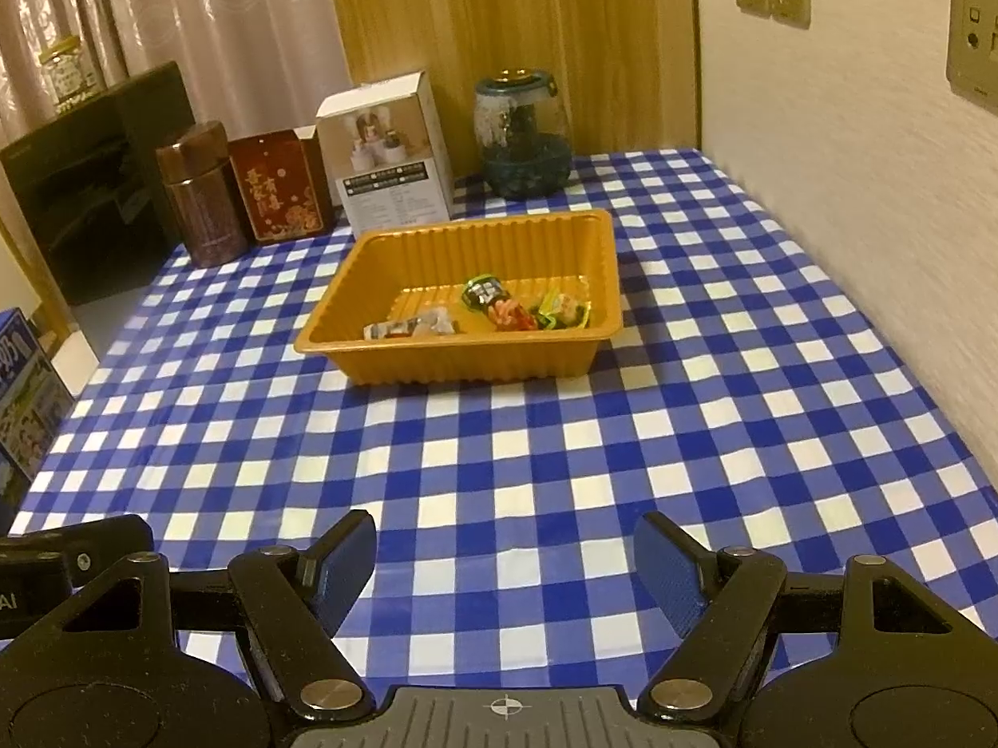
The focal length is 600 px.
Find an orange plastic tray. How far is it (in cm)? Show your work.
Location: (340, 325)
Endpoints: (309, 317), (620, 290)
Size in the image = √((620 - 309)² + (317 - 290)²) = 312 px
Real size ≈ 27.3 cm
Distance from the camera = focal length · real size / size in the image = 600 · 27.3 / 312 = 52.5 cm
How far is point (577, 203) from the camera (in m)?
0.750
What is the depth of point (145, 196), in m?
0.877
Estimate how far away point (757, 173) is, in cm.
69.2
